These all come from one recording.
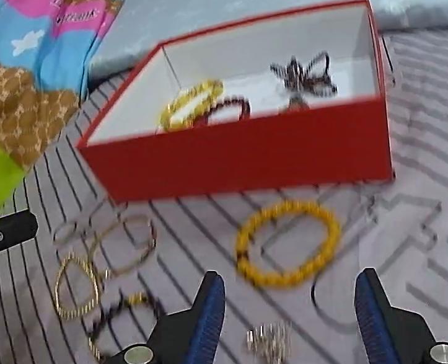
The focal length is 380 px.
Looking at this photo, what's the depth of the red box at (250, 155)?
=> 24.6 cm
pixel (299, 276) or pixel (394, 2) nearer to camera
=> pixel (299, 276)
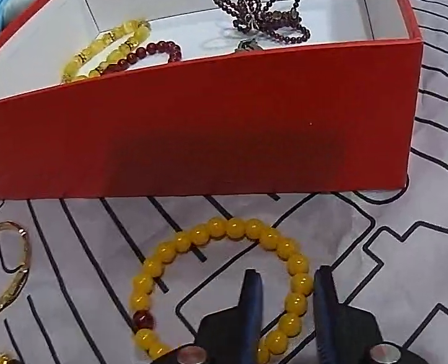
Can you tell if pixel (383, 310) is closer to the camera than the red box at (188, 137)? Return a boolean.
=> true
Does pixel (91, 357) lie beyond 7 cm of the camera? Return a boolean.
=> true
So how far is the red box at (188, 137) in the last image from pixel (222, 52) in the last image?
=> 11.7 cm
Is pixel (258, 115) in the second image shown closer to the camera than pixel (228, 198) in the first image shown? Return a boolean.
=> true
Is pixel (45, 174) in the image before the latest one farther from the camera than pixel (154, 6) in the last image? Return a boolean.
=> true
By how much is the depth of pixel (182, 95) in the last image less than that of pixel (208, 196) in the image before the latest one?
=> 16.9 cm
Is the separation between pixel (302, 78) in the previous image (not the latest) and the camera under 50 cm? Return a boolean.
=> true
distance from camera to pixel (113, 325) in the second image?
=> 13.5 cm
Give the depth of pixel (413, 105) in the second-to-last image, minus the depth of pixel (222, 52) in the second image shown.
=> 4.4 cm
